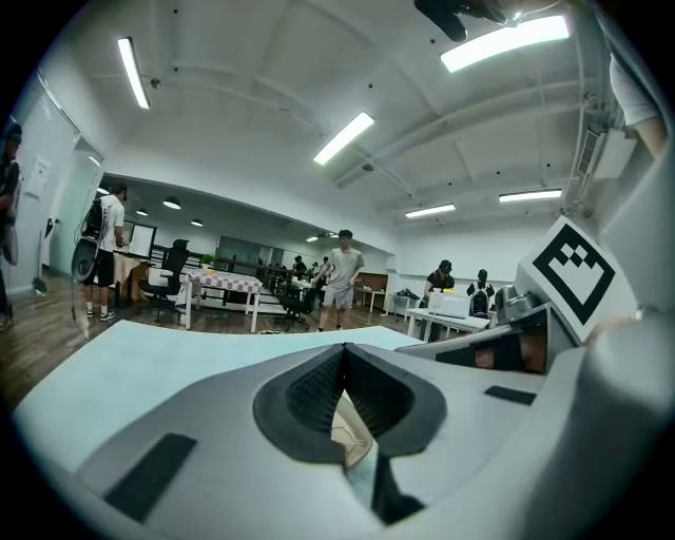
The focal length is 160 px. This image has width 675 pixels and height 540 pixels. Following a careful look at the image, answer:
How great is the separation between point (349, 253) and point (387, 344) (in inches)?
72.33

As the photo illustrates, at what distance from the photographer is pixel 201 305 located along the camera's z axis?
2.249m

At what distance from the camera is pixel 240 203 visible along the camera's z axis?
2.643 meters

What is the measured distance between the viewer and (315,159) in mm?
2199

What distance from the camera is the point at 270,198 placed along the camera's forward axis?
9.598 ft

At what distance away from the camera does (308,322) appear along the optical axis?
9.507 ft

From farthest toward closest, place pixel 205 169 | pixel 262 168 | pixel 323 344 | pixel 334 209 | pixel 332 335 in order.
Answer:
pixel 334 209
pixel 262 168
pixel 205 169
pixel 332 335
pixel 323 344

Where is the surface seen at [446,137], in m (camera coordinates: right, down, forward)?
(1.631, -1.985, 1.736)

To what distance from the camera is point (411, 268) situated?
4.740 meters

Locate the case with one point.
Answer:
(350, 432)

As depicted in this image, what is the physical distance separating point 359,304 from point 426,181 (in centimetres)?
441.9

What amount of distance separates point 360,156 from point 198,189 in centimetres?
313.5

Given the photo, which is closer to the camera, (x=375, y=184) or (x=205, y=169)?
(x=205, y=169)

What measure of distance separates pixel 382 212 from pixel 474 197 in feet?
8.050

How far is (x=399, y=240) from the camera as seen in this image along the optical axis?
5214 millimetres

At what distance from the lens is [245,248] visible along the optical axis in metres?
4.693

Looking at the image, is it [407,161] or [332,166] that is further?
[332,166]

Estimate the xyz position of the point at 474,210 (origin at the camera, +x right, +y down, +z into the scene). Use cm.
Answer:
(334.2, -142.6, 312.9)
